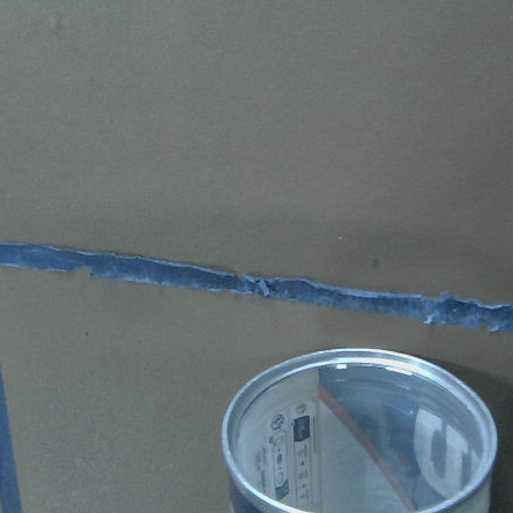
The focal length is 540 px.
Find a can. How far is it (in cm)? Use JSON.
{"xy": [335, 431], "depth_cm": 17.8}
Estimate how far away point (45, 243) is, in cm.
19.3
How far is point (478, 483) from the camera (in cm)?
15.5
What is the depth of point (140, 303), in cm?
19.5
